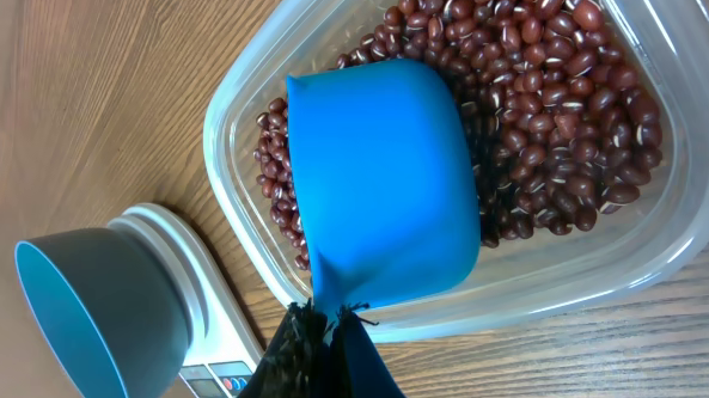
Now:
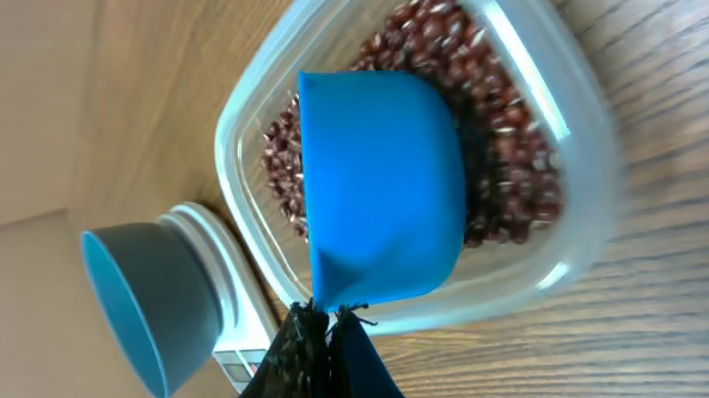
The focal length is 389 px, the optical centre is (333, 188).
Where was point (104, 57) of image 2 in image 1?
[32, 39]
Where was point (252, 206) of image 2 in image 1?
[247, 201]
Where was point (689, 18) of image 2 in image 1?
out of view
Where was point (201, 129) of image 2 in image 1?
[160, 120]
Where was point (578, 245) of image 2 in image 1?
[699, 228]
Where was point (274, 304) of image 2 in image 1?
[252, 311]
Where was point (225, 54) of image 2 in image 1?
[192, 33]
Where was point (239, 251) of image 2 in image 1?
[208, 255]
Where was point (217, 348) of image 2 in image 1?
[185, 363]
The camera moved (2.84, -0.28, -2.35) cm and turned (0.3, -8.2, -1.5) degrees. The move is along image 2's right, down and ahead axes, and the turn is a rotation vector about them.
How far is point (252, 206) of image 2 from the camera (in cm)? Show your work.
In image 1: (247, 201)
Lens distortion: small
With the camera's turn undone = (247, 201) rotated by (-0.3, 8.2, 1.5) degrees = (304, 201)
Shift in x = 304 - 252 = 52 px
Pixels from centre = 304 - 333 = -29 px
Depth = (focal length · move right - pixels from centre · move ahead) / shift = (389 · 2.84 - (-29) · (-2.35)) / 52 = (1104.76 - 68.15) / 52 = 1036.61 / 52 = 19.9 cm
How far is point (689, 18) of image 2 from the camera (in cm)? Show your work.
In image 1: out of view, so can't triangulate
Estimated depth ≈ 11.9 cm
